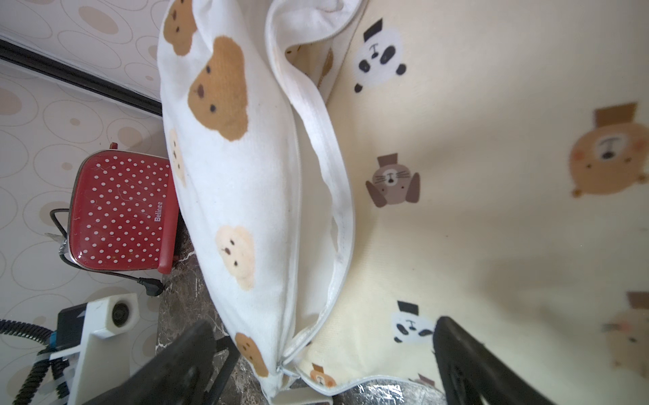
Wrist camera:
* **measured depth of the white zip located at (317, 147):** 4.4 in
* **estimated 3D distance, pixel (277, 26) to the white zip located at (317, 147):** 2.3 in
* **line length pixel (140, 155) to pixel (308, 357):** 22.7 in
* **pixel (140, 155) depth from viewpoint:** 20.7 in
